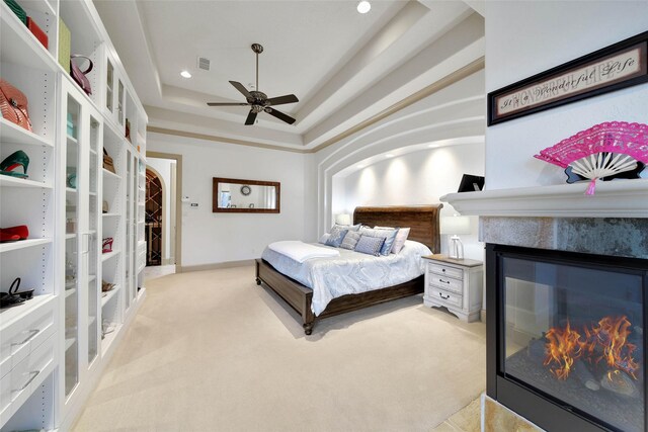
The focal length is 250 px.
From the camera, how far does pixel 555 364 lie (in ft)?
4.02

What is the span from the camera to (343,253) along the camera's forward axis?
11.2 ft

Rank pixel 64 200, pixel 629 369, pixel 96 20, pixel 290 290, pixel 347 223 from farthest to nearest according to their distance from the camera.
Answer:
pixel 347 223
pixel 290 290
pixel 96 20
pixel 64 200
pixel 629 369

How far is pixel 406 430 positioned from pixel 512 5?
2.38 m

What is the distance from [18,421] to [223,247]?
13.7ft

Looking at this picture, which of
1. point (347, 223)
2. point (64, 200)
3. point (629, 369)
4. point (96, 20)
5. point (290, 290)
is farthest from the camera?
point (347, 223)

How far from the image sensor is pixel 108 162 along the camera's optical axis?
211 cm

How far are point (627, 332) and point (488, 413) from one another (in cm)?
77

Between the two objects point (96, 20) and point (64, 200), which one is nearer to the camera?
point (64, 200)

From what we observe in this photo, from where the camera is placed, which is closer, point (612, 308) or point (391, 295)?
point (612, 308)

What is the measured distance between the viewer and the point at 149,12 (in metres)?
2.53

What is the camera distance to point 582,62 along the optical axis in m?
1.08

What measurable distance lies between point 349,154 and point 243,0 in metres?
2.97

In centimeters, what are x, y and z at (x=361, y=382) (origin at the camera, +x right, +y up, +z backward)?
(27, -118, -176)

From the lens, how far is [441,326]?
2.64m

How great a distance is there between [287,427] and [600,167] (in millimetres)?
1928

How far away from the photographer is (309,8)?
97.3 inches

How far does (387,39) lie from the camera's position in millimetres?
2680

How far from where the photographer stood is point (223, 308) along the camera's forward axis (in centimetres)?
310

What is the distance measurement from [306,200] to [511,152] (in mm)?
5114

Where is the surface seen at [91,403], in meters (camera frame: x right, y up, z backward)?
(-1.45, -1.17, -1.55)

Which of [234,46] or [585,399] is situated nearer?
[585,399]

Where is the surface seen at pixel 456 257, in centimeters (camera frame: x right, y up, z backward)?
(168, -53, -317)
